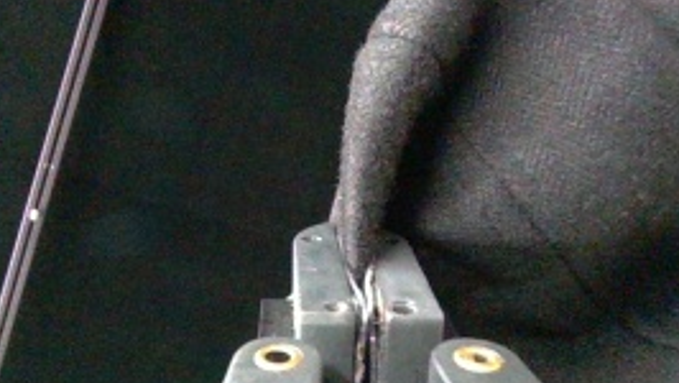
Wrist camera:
What's the depth to the spot at [77, 49]? A rough figure will do.
Its depth is about 42in.
What is the depth value of the spot at [205, 77]? A rough figure will do.
Its depth is about 48in.
Distance, the spot at [77, 49] to the spot at [338, 57]? A rough figure will do.
22in or so.
Please report the distance between the lens and the spot at [37, 374]. A rough figure will do.
That's 46in.
